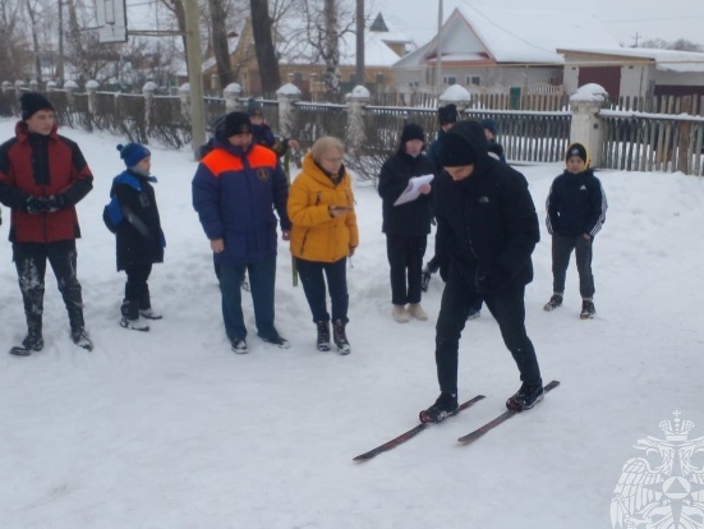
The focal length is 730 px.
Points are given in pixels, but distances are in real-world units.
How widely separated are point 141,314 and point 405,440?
2.88 metres

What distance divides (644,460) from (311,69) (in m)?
42.2

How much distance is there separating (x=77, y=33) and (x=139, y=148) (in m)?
33.7

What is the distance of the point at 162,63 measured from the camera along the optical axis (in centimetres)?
4366

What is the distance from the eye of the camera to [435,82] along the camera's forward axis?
40.5 meters

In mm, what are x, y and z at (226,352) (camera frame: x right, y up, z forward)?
(-948, -662, 5583)

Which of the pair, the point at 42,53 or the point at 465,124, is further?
the point at 42,53

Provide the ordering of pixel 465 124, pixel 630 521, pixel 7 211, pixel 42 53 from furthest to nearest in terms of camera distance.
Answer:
1. pixel 42 53
2. pixel 7 211
3. pixel 465 124
4. pixel 630 521

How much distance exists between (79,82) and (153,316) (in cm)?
2681

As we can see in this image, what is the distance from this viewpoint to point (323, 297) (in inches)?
219

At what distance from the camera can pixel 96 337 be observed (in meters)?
5.57

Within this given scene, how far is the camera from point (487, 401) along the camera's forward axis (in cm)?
452

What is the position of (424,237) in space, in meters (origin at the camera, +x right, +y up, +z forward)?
(0.61, 0.23, 6.11)

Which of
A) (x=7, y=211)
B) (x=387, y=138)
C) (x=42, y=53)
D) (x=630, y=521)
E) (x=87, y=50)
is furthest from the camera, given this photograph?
(x=42, y=53)

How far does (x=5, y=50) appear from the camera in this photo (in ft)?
132

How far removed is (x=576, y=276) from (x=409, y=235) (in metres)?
2.31

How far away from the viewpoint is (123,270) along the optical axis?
238 inches

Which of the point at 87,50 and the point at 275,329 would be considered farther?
the point at 87,50

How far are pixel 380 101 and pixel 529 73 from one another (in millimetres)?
24888

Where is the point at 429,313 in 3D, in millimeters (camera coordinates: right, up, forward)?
(681, -428, 6397)

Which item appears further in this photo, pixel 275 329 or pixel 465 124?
pixel 275 329

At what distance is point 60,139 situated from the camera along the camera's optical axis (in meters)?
5.15

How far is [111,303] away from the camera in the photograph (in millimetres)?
6117
